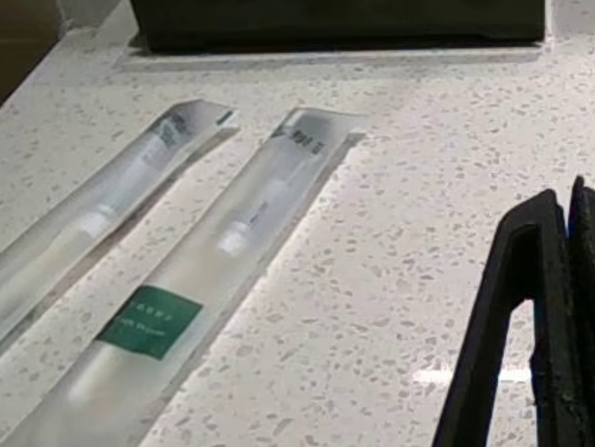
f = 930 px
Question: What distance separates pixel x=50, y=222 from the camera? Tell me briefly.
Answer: Seen from the camera, pixel x=50, y=222 lies at a depth of 38.7 centimeters.

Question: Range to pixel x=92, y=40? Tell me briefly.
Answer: The depth of pixel x=92, y=40 is 54.9 centimeters.

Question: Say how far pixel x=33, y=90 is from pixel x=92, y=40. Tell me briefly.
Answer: Between pixel x=33, y=90 and pixel x=92, y=40, the distance is 5.7 centimeters.

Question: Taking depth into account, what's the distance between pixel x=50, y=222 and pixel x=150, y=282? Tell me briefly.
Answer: The distance separating pixel x=50, y=222 and pixel x=150, y=282 is roughly 6.1 centimeters.

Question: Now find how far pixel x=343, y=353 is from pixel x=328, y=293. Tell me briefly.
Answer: The segment joining pixel x=328, y=293 and pixel x=343, y=353 has a length of 3.2 centimeters.

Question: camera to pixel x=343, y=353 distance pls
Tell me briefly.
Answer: Seen from the camera, pixel x=343, y=353 lies at a depth of 31.7 centimeters.

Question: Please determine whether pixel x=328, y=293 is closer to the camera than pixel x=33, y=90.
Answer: Yes

